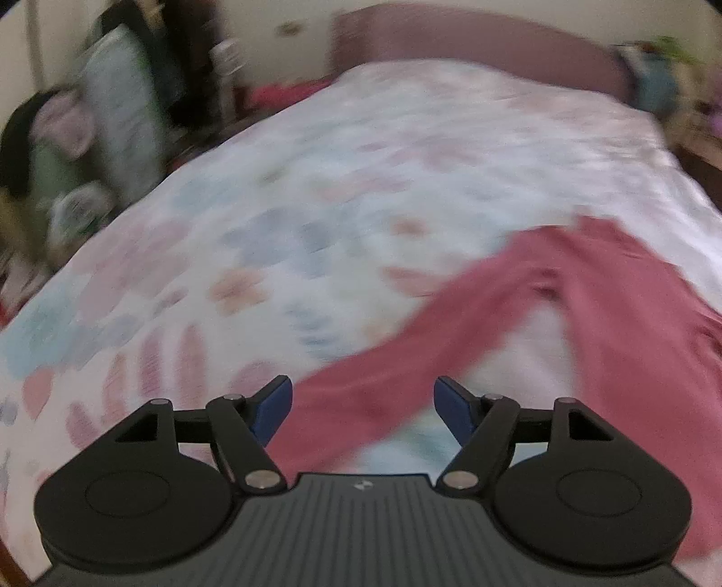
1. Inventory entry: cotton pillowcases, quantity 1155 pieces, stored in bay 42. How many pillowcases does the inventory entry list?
The entry lists 1155 pieces.
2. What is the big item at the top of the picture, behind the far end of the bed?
It looks like a mauve headboard with a curved top.
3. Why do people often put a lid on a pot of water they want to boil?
The lid traps heat and steam, so the water boils faster.
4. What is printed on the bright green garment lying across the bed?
The garment lying across the bed is dusty pink rather than bright green, and it looks plain with no print to be seen.
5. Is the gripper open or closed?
It is open.
6. How far is the point at (245, 162) from me, looking through this camera? No need to be exact. Say it as you would aloud.
sixty-seven centimetres
7. Which has the larger depth value, the point at (530, 97) or the floral bedspread at (316, 217)?
the point at (530, 97)
8. depth check: the point at (203, 107) vs the point at (127, 282), which is farther
the point at (203, 107)
9. Estimate how far the floral bedspread at (316, 217) lies from the point at (93, 397) in the physical scene. No need to be exact. Say it as you would aloud.
forty centimetres
